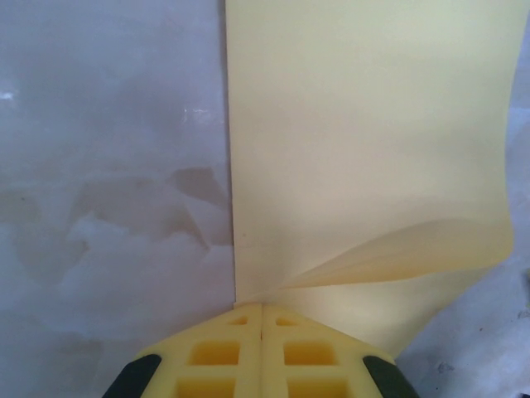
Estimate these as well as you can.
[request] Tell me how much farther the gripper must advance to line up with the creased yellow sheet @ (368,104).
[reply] approximately 2.0 centimetres
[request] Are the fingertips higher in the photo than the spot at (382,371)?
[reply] yes
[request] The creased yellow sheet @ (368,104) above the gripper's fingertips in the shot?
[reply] yes
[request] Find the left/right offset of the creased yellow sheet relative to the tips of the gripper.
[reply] 2.8 centimetres right
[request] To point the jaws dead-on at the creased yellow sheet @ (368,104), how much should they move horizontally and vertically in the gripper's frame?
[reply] 2.8 centimetres right, 5.7 centimetres up
